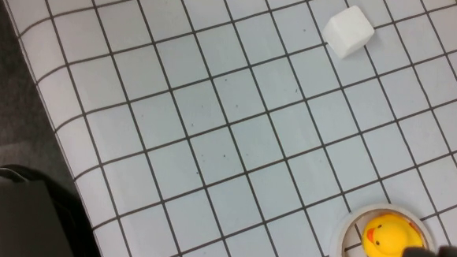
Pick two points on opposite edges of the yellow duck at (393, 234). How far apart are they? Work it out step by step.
Actual span: about 4.8 cm
Opposite edges: (368, 256), (409, 222)
Span in pixels = sqrt((409 - 368)^2 + (256 - 222)^2) = 53 px
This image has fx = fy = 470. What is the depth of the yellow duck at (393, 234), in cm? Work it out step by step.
Depth = focal length * actual span / span in pixels = 470 * 4.8 / 53 = 42.6 cm
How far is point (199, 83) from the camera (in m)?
0.453
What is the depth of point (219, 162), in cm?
43.8
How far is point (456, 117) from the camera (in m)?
0.481
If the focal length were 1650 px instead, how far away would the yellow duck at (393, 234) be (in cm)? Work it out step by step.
Depth = focal length * actual span / span in pixels = 1650 * 4.8 / 53 = 149.4 cm
